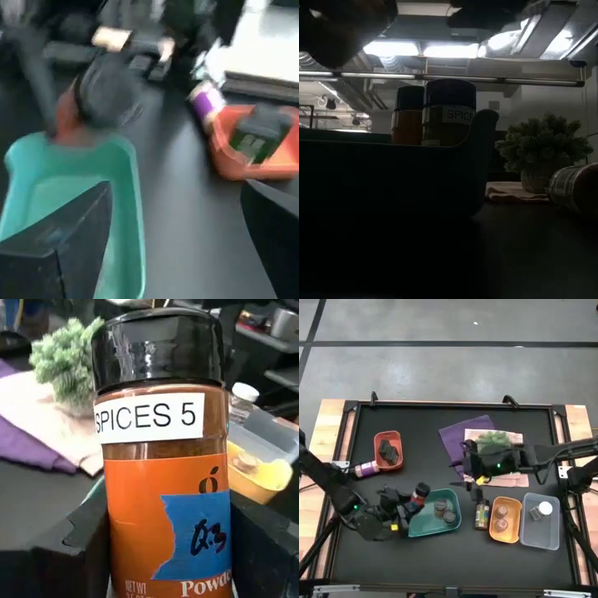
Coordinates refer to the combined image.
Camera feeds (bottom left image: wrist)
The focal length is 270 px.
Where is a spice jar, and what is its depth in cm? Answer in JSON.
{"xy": [161, 457], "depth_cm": 7.1}
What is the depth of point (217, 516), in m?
0.07
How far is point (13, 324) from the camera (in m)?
2.61
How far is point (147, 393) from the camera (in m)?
0.07
